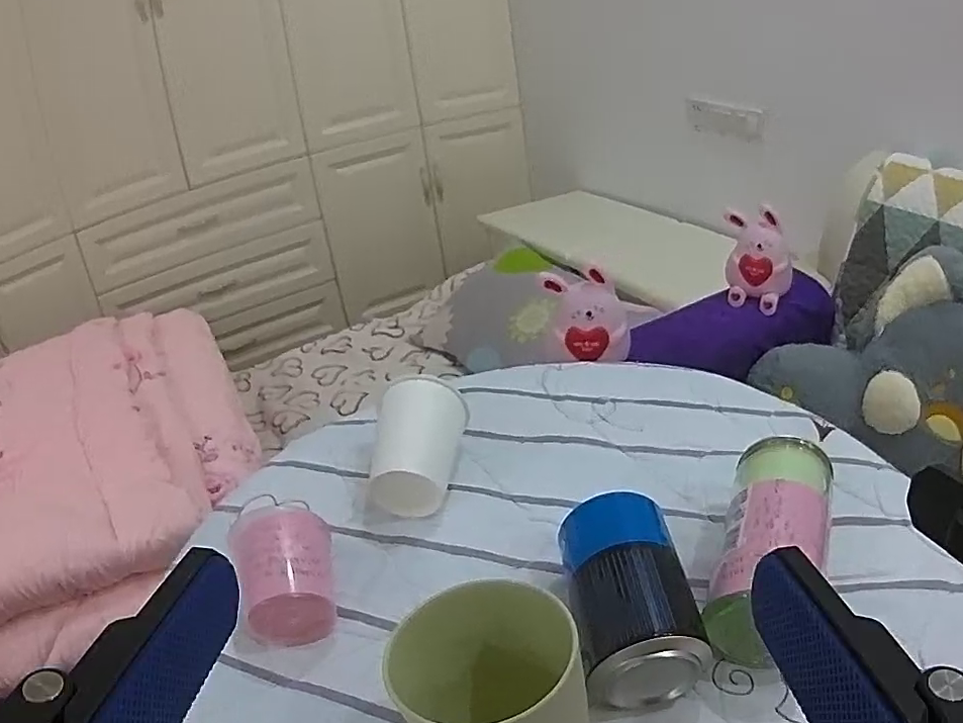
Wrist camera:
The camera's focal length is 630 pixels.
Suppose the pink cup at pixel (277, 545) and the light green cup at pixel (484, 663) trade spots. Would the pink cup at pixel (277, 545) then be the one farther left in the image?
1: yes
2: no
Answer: 2
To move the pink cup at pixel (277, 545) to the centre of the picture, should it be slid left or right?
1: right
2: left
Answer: 1
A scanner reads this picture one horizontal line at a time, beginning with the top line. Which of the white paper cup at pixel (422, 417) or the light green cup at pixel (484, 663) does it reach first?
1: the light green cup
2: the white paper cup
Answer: 2
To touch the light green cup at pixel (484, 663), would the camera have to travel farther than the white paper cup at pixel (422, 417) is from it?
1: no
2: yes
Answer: 1
